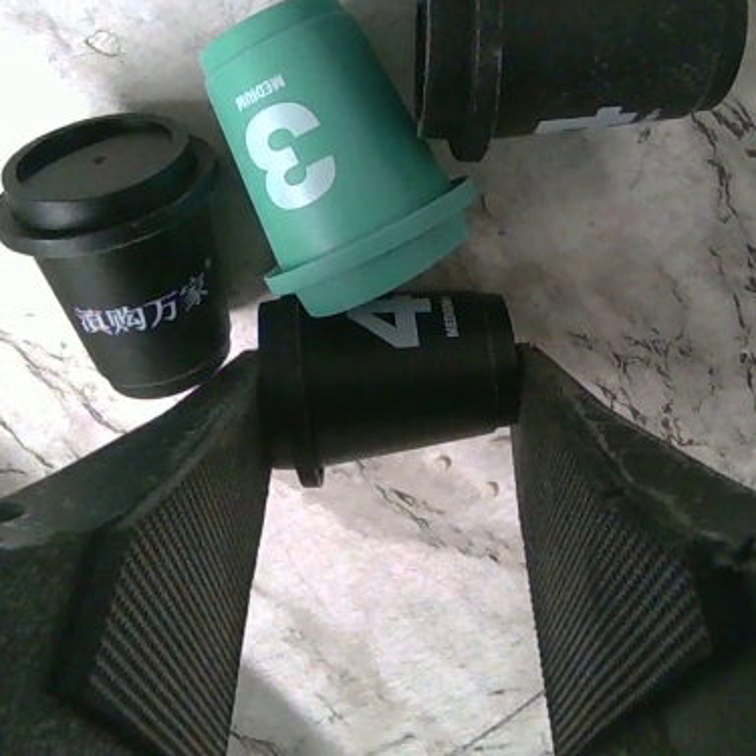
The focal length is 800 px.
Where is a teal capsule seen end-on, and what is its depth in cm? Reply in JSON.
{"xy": [357, 206], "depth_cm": 11.3}
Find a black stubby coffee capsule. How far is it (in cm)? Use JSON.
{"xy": [103, 200], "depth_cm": 11.8}
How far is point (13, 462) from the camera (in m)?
0.18
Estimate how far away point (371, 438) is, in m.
0.14
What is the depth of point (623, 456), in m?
0.09
